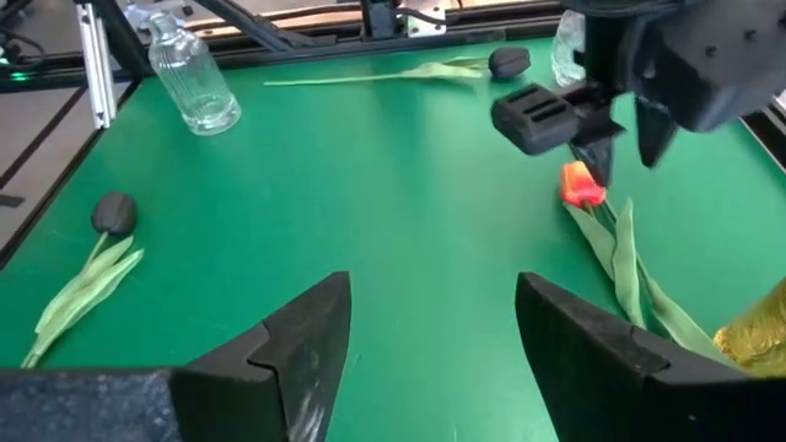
Input: The leaf at [623, 259] - right of the hand or not? Reply YES or NO.
Output: YES.
Input: Range to the leaf at [623, 259]?
Output: Approx. 29.9 cm.
